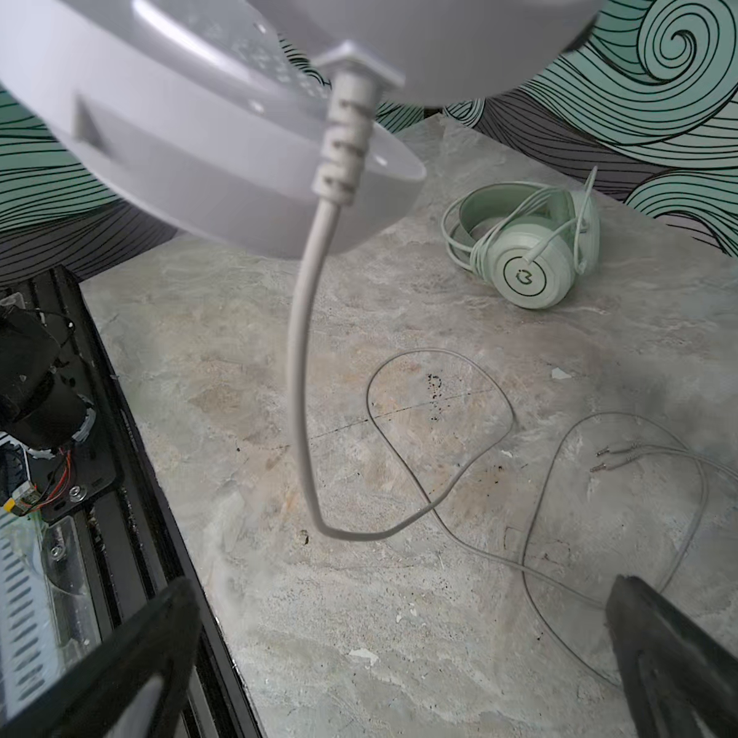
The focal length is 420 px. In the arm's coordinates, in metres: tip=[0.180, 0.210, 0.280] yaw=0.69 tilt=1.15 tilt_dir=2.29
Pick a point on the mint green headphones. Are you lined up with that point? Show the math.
Mint green headphones: at (531, 250)
Spot straight below the gripper: (418, 684)
Offset right in the image ≈ 0.136 m
Offset up in the image ≈ 0.355 m
Image right, in the arm's axes = (cos(yaw), sin(yaw)) = (cos(0.69), sin(0.69)) = (0.771, 0.637)
Image up, in the arm's axes = (-sin(yaw), cos(yaw)) = (-0.637, 0.771)
Move = offset right * image right + offset up * image up = 0.136 * (0.771, 0.637) + 0.355 * (-0.637, 0.771) = (-0.121, 0.360) m
Target = tip + move = (0.180, 0.210) + (-0.121, 0.360) = (0.059, 0.570) m
Distance to move = sqrt((-0.121)^2 + 0.360^2) = 0.380 m
Lined up (within 0.02 m)? 0.380 >= 0.02, so no
